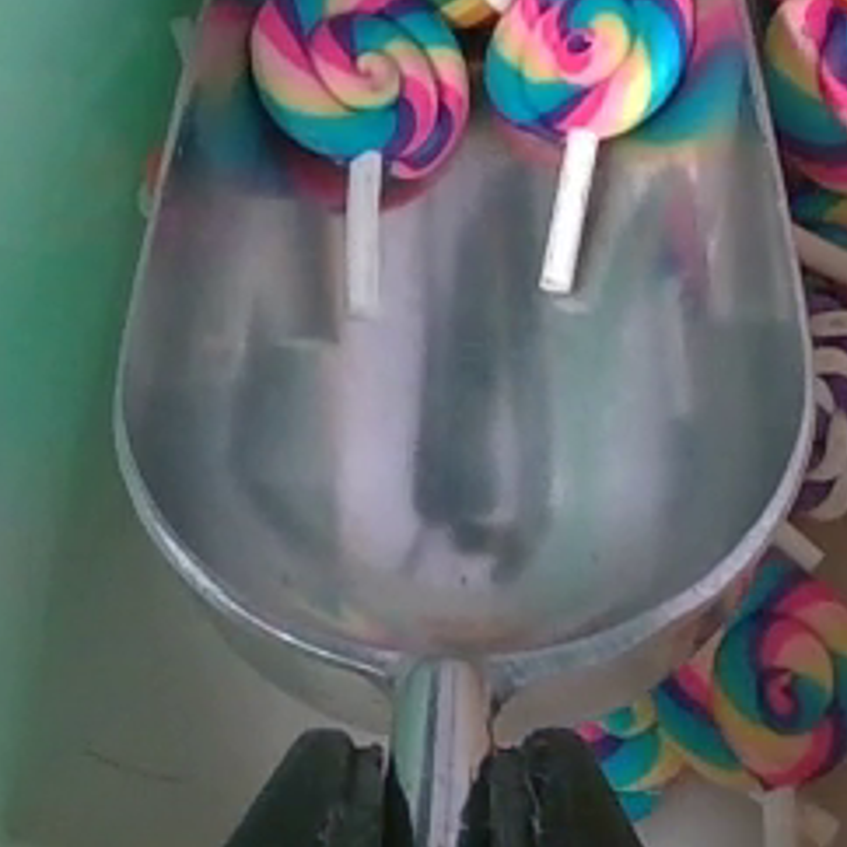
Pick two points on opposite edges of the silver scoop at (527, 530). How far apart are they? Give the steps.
Actual span ≈ 4.8 cm
Opposite edges: (175, 566), (787, 505)
Span in pixels = √((787 - 175)² + (566 - 505)²) = 615 px
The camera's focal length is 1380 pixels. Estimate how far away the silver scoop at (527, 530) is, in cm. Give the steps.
Distance from the camera = focal length × actual span / span in pixels = 1380 × 4.8 / 615 = 10.8 cm
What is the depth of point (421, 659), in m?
0.095
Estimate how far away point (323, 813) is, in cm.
7.8
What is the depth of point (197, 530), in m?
0.108
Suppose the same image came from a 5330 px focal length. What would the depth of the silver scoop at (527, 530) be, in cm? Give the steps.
Distance from the camera = focal length × actual span / span in pixels = 5330 × 4.8 / 615 = 41.6 cm
